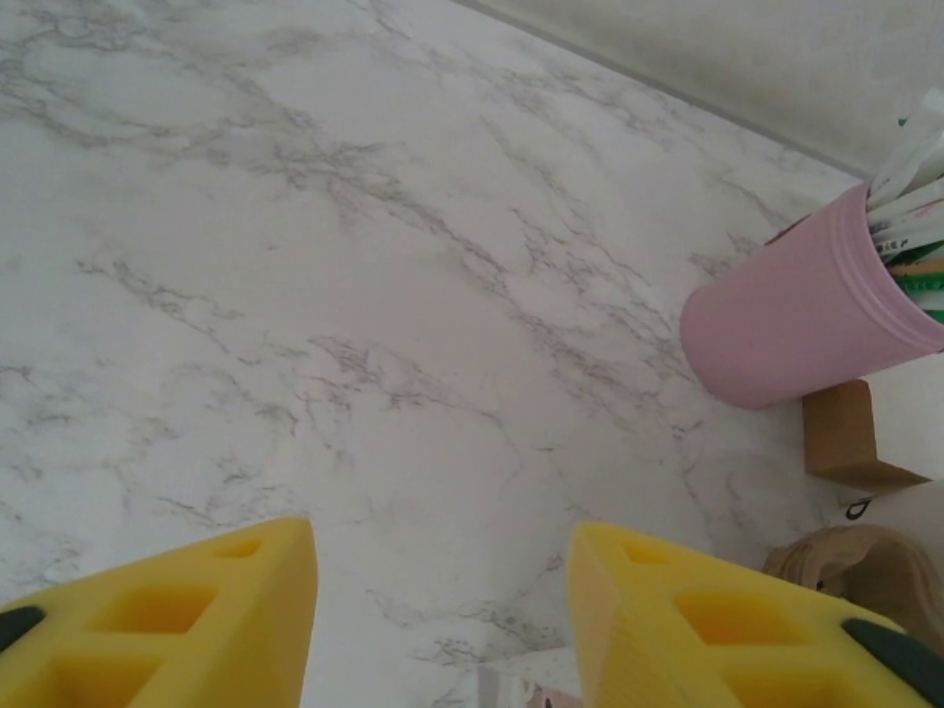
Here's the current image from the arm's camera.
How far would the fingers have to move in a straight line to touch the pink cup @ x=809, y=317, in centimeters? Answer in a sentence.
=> The straight-line distance between the gripper tips and the pink cup @ x=809, y=317 is 35.7 cm.
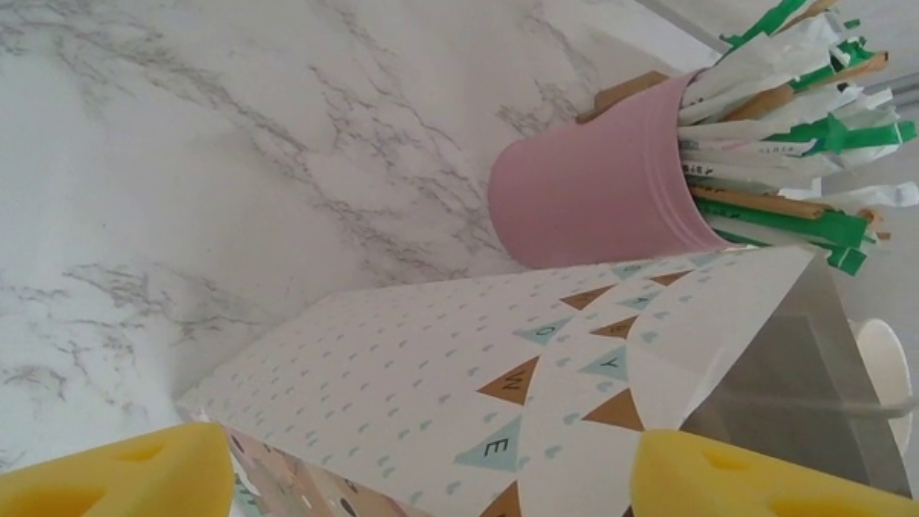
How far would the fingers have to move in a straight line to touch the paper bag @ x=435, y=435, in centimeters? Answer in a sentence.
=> The straight-line distance between the gripper tips and the paper bag @ x=435, y=435 is 5.8 cm.
